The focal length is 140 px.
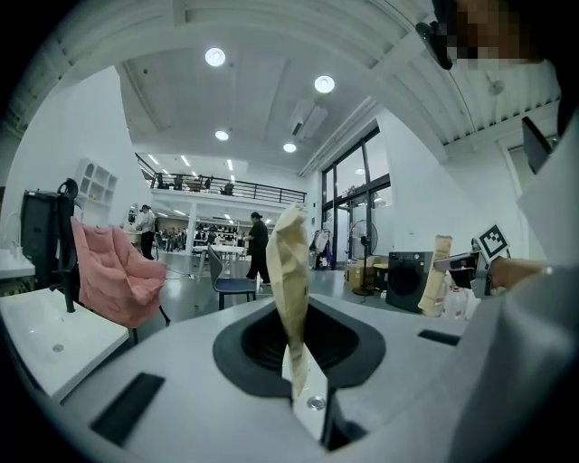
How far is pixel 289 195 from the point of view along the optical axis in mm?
6611

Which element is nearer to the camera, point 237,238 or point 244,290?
point 244,290

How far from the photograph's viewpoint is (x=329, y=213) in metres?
5.43

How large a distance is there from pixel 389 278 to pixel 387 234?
160.4 cm

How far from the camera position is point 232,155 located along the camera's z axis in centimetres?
605.2

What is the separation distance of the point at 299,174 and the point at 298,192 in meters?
0.95

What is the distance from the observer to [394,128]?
231.1 centimetres

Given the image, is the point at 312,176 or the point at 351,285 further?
the point at 312,176

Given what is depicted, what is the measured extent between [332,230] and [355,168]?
7.628ft

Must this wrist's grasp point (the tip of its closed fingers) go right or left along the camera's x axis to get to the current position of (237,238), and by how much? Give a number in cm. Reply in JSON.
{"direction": "left", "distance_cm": 238.5}

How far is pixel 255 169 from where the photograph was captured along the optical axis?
6294 mm

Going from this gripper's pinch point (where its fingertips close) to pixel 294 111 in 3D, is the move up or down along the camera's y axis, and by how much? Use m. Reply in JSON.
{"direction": "up", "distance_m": 3.833}

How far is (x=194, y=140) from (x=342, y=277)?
8.18m

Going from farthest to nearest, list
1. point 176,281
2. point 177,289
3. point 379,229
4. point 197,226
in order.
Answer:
point 197,226, point 379,229, point 176,281, point 177,289

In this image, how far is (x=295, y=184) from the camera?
6.80m

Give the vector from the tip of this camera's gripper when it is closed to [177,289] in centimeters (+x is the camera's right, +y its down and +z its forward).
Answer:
(-177.4, 90.1, 153.3)

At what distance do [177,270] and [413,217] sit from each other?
5143 mm

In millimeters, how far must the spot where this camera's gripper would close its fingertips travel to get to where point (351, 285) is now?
3136

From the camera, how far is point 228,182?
6150 millimetres

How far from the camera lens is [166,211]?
5477mm

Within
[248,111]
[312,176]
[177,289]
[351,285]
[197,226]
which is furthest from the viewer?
[312,176]

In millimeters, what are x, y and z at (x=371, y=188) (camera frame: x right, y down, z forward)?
(2199, -1106, 3379)

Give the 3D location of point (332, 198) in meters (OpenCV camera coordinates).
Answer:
(1.646, -1.215, 5.316)

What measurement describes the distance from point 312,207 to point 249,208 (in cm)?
282.3

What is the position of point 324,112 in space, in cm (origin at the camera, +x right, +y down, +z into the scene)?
(104.5, -373.1, 353.6)

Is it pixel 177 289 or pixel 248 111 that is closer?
pixel 177 289

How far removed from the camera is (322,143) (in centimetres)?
527.1
